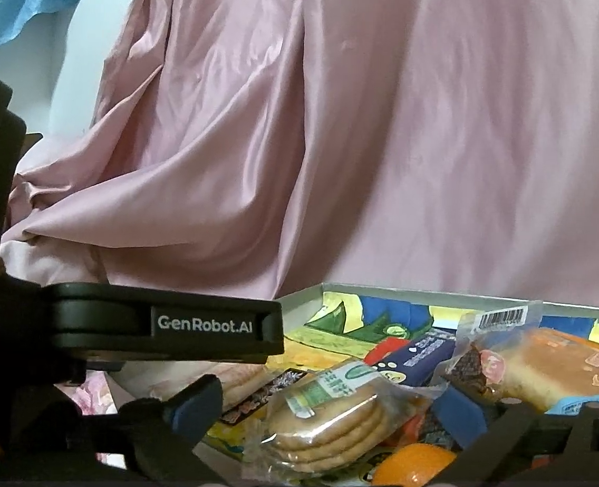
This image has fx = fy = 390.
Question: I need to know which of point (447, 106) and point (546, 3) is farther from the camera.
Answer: point (447, 106)

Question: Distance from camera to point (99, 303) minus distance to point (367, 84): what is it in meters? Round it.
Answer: roughly -0.32 m

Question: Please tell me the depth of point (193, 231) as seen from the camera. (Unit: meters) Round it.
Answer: roughly 0.38 m

